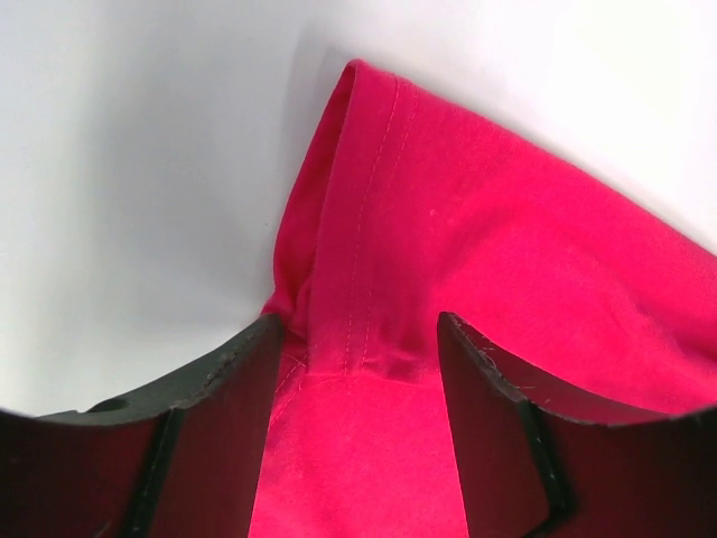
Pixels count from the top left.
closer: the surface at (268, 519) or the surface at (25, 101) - The surface at (25, 101).
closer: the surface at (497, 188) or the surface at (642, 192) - The surface at (497, 188).
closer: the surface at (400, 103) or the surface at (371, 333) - The surface at (400, 103).
